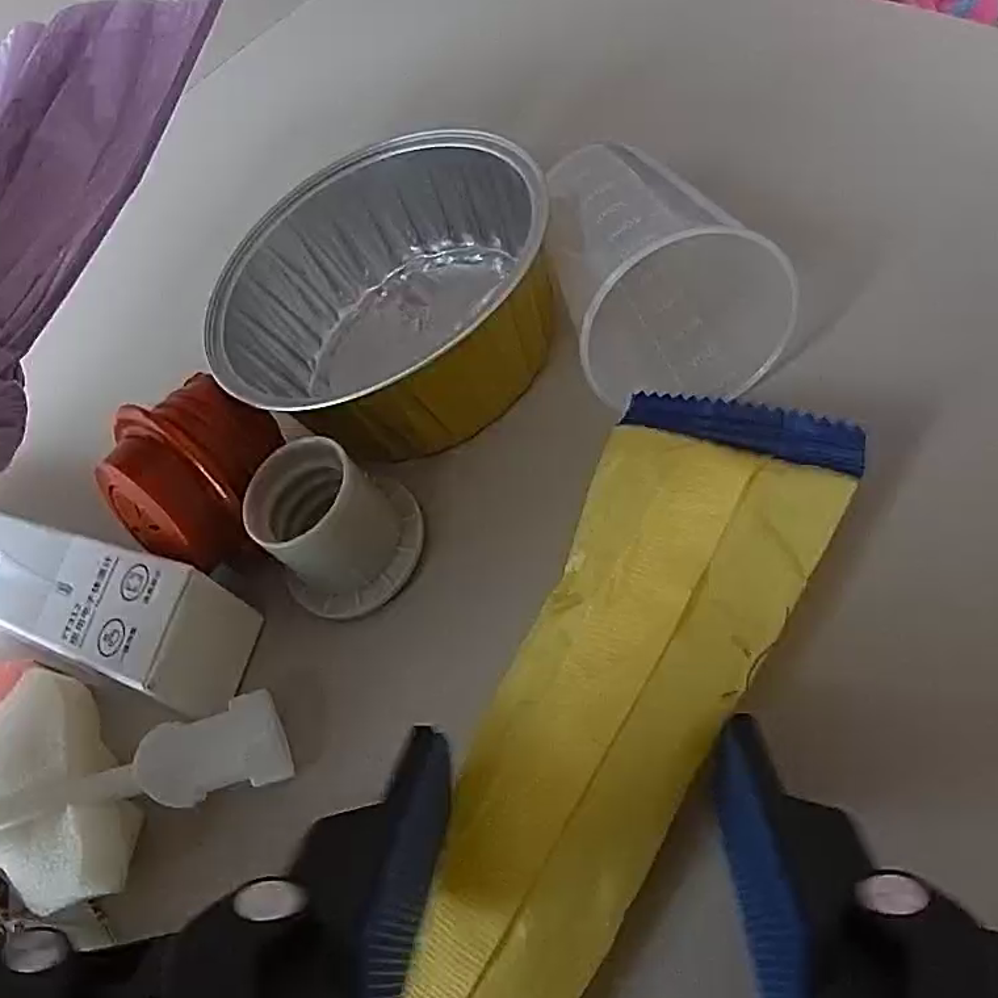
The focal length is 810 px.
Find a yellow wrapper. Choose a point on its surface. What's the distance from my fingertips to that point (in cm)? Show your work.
Where the fingertips would meet: pixel (591, 767), depth ≈ 12.9 cm
Yellow wrapper: pixel (695, 553), depth ≈ 12.2 cm
Ahead = object depth - fingertip depth = 12.2 - 12.9 = -0.7 cm
Right of the fingertips ≈ 1.6 cm
Down from the fingertips ≈ -3.5 cm
Distance = sqrt(ahead^2 + right^2 + down^2) = sqrt((-0.7)^2 + 1.6^2 + (-3.5)^2) = 3.9 cm
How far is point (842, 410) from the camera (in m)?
0.15
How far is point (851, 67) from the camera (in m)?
0.20
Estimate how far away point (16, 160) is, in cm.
11.7
